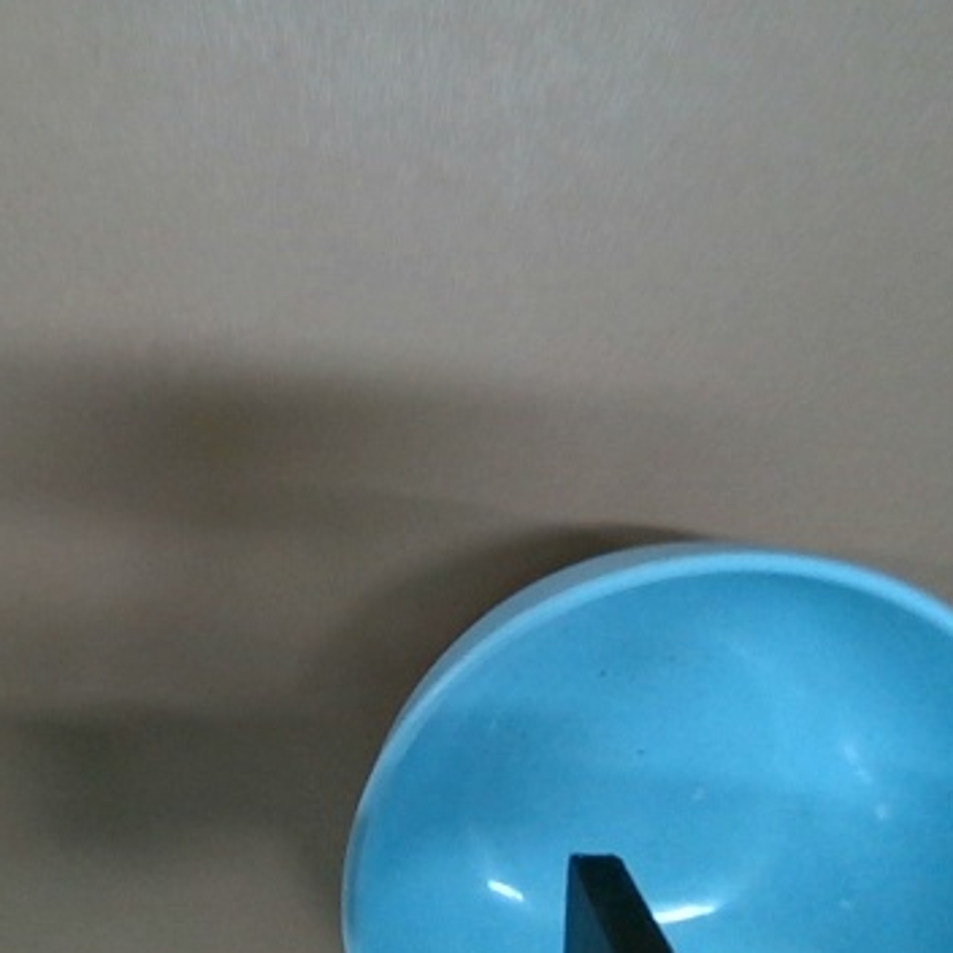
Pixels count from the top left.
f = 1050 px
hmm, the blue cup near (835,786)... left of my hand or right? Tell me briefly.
Looks like right.
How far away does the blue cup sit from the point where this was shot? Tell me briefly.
The blue cup sits about 22.4 cm away.
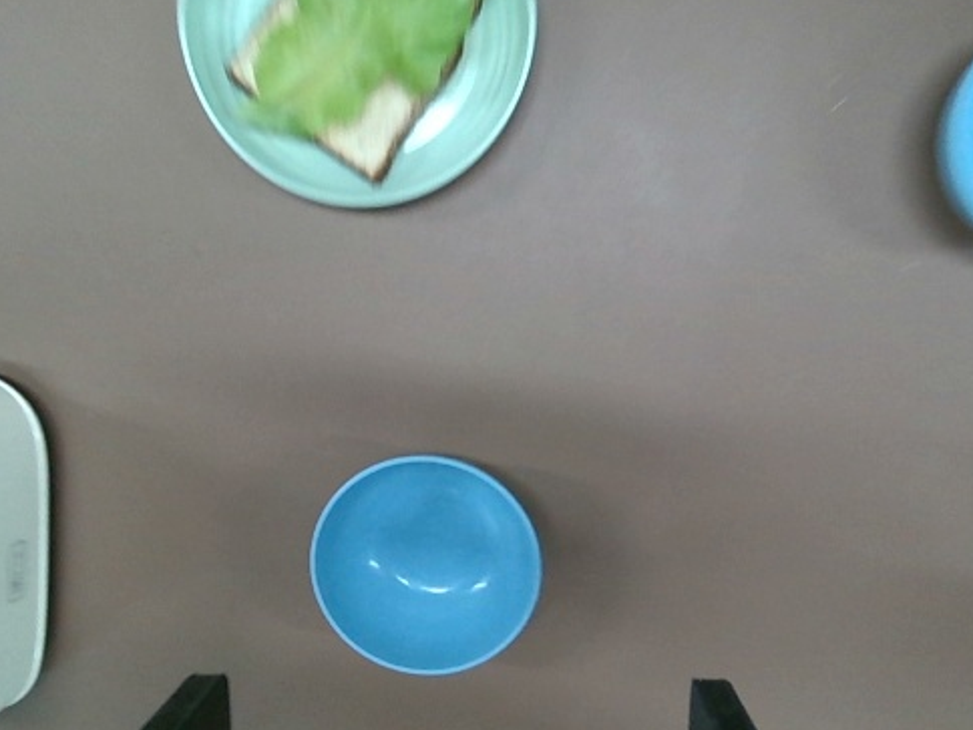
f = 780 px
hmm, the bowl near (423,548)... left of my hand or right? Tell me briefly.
Looks like left.
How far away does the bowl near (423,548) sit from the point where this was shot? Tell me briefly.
The bowl near (423,548) sits about 49.8 cm away.
